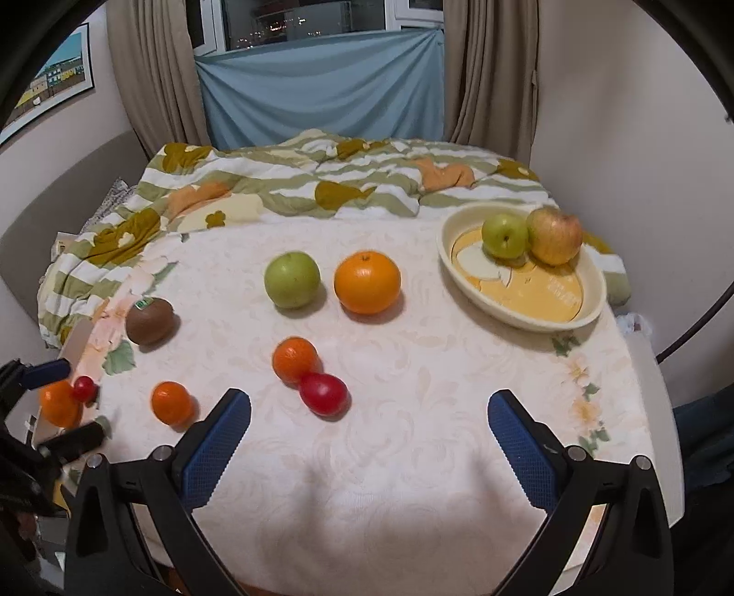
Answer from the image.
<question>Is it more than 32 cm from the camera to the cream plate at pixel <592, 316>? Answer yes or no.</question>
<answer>no</answer>
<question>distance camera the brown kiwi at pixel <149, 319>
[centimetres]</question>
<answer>22.2 cm</answer>
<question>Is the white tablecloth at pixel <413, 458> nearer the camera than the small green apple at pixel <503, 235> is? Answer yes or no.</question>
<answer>yes</answer>
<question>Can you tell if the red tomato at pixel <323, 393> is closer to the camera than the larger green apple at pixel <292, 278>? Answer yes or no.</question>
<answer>yes</answer>
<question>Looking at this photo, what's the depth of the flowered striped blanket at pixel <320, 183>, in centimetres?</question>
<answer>72.9 cm</answer>
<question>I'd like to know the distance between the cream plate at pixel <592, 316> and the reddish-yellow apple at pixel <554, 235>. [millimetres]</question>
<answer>95 mm</answer>
